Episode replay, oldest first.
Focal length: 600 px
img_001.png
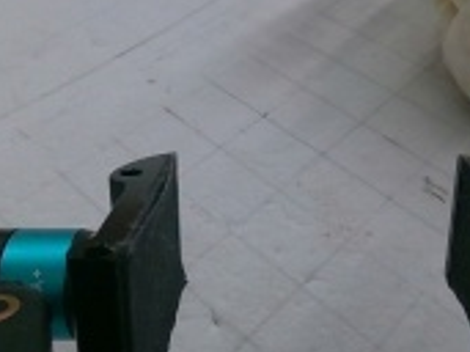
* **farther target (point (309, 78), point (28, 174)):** Point (309, 78)
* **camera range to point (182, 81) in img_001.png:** 19.9 centimeters
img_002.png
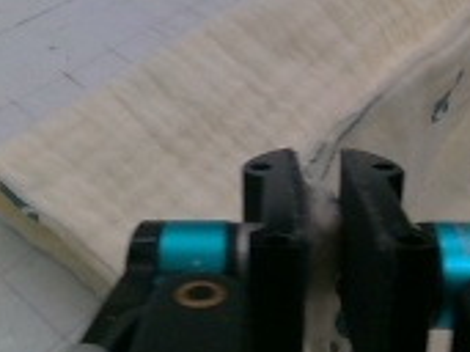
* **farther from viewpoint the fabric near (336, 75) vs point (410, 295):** The fabric near (336, 75)
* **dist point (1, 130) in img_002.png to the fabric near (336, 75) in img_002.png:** 10.7 centimeters
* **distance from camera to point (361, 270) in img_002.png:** 8.4 centimeters
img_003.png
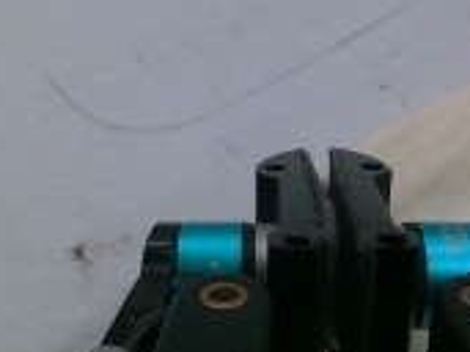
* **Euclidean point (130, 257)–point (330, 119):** 5.9 centimeters
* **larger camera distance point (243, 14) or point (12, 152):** Point (243, 14)
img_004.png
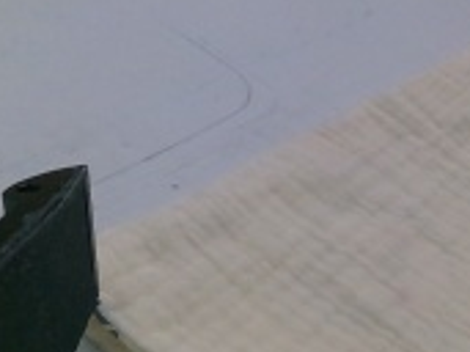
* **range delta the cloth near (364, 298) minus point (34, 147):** -3.5 centimeters
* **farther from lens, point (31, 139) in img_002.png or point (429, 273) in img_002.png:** Point (31, 139) in img_002.png
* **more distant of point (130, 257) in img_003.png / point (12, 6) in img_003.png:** Point (12, 6) in img_003.png
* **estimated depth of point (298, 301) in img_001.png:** 14.4 centimeters
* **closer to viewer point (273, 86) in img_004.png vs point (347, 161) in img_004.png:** Point (347, 161) in img_004.png
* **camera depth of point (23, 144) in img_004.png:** 22.7 centimeters
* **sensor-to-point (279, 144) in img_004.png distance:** 24.9 centimeters
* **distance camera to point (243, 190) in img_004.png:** 22.3 centimeters
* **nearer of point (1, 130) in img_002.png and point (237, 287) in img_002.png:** Point (237, 287) in img_002.png
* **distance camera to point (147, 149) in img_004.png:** 23.5 centimeters
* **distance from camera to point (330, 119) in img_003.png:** 14.7 centimeters
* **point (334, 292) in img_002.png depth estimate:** 9.5 centimeters
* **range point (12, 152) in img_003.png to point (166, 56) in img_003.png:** 4.7 centimeters
